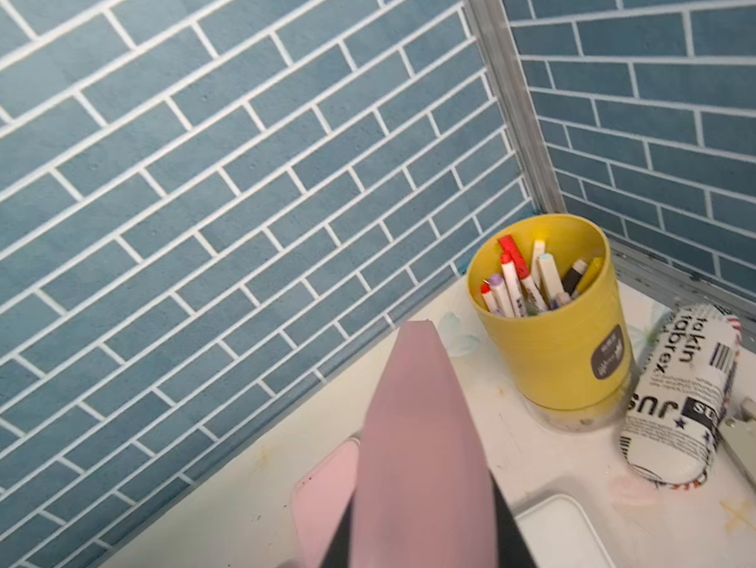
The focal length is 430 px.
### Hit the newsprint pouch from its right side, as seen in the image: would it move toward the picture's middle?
yes

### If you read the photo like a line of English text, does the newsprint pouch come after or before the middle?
after

